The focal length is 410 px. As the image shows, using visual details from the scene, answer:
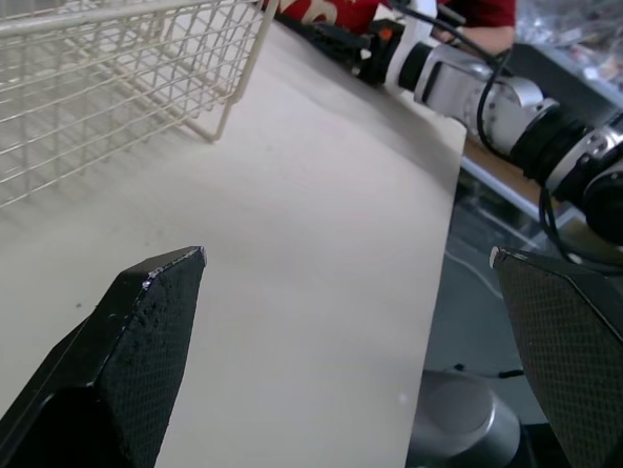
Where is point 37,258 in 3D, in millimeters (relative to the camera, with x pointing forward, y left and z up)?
(172, 115, -10)

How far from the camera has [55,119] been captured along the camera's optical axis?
215 millimetres

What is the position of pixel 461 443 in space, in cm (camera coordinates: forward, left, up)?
(33.2, -12.1, -16.8)

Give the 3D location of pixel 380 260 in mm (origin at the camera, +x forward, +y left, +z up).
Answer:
(269, -45, -17)

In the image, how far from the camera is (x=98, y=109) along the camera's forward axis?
0.23 meters

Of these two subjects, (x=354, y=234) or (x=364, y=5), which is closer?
(x=354, y=234)

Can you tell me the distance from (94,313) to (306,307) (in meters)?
0.16

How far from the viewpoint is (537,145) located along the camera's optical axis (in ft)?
1.15

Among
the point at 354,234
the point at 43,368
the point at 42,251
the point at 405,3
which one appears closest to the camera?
the point at 43,368

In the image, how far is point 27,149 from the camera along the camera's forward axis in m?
0.20

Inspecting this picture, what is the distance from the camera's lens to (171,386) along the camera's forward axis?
0.08 m

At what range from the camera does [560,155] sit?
1.114ft

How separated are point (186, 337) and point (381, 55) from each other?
15.20 inches

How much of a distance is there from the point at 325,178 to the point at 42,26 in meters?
0.20

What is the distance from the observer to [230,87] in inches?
11.24

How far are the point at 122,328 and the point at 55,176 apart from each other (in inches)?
6.73

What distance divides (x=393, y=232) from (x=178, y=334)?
228 mm

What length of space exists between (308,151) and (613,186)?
227 millimetres

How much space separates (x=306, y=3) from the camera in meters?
0.40

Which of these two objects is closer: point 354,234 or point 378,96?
point 354,234

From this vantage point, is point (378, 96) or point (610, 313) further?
point (378, 96)

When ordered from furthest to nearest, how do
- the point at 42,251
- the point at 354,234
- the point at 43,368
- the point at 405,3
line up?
the point at 405,3 > the point at 354,234 > the point at 42,251 > the point at 43,368

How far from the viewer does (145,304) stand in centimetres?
6.9
